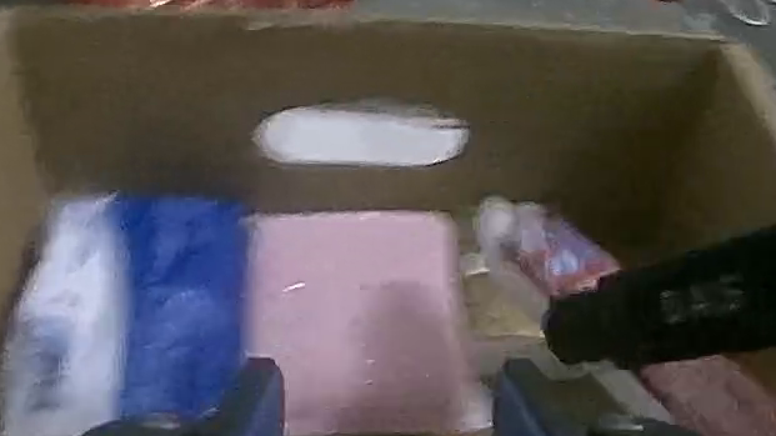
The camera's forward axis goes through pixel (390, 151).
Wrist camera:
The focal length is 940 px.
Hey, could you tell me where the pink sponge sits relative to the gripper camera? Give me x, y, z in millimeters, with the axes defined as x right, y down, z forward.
(-12, 51, 345)
